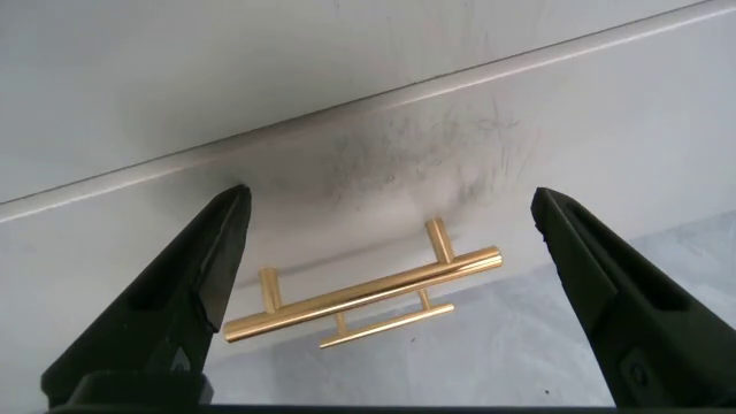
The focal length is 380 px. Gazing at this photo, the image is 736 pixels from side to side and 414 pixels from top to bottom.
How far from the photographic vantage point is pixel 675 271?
61.6cm

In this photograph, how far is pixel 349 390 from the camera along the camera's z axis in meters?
0.627

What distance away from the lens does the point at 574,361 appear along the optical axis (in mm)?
610

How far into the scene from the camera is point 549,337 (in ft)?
2.049

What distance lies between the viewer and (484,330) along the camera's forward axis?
63.8 centimetres

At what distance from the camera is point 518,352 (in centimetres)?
62.2

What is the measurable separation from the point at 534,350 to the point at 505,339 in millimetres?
48

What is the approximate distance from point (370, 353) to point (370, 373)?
0.031 meters

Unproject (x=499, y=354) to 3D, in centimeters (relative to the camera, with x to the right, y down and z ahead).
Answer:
(22.3, 24.9, 62.3)

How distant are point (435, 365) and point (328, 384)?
183mm

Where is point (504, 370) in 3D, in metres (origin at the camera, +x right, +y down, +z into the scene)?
(0.228, 0.273, 0.615)

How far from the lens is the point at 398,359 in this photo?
2.085 feet

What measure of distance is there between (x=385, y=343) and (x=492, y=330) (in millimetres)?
183

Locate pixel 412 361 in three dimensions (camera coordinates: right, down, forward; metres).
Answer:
(0.078, 0.264, 0.632)

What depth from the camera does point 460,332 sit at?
640 millimetres

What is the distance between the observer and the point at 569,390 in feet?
1.969
